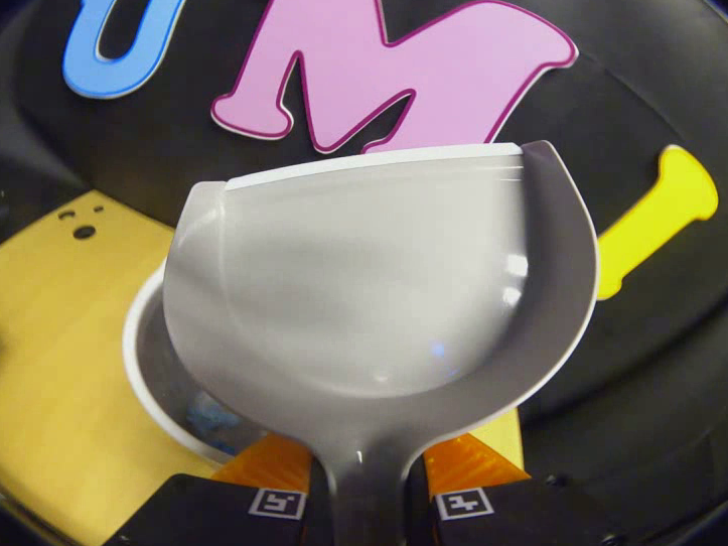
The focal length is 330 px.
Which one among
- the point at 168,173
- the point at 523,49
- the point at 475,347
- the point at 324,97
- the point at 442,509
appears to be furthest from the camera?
the point at 168,173

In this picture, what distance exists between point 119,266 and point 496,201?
2.019 feet

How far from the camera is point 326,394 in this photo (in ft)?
0.431

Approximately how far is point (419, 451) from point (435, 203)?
4.98 inches

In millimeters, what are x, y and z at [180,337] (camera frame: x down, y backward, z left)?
(32, -119, 78)

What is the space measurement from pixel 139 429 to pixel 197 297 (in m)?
0.331

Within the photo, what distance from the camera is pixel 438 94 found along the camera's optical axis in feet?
0.933

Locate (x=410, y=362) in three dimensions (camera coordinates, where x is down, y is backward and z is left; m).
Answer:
(0.045, -0.137, -0.021)

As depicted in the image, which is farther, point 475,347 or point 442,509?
point 475,347

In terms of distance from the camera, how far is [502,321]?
0.446ft

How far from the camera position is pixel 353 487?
0.081 m

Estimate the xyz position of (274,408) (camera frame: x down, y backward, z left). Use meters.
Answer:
(0.059, -0.110, 0.034)

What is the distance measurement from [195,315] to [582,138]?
407 millimetres

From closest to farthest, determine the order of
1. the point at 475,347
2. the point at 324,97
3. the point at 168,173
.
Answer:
the point at 475,347 → the point at 324,97 → the point at 168,173

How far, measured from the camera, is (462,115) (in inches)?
11.74

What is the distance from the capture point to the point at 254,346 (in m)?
0.144

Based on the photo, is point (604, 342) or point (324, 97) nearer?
point (324, 97)

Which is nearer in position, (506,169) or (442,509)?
(442,509)

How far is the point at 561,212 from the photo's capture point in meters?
0.126

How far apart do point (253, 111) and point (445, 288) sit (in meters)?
0.343

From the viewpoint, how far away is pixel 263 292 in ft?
0.513

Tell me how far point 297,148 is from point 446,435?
1.234 ft

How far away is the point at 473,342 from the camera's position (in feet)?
0.446
